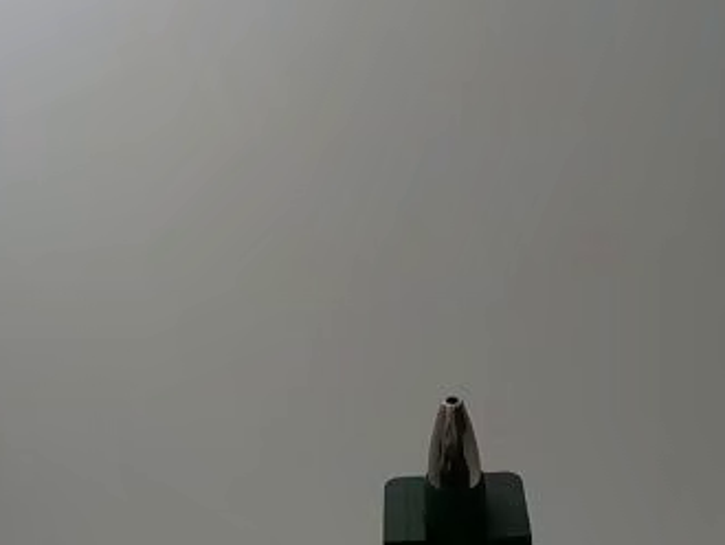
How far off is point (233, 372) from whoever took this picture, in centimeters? That's 56.6 cm.
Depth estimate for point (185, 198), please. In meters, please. Maybe 0.535 m.
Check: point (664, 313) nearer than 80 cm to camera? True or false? true
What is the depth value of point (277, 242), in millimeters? Depth: 515 mm.
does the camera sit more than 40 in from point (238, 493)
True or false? false
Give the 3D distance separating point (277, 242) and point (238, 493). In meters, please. They're about 0.191 m apart.
